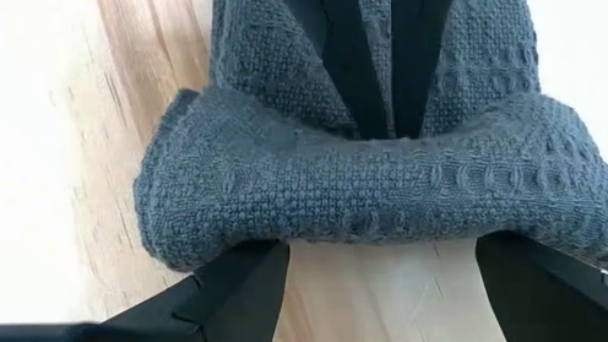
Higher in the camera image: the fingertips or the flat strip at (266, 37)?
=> the flat strip at (266, 37)
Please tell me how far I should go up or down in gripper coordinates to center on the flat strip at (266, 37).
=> 53 millimetres up
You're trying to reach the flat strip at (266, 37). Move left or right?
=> left
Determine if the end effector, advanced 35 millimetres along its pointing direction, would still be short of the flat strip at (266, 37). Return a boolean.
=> false
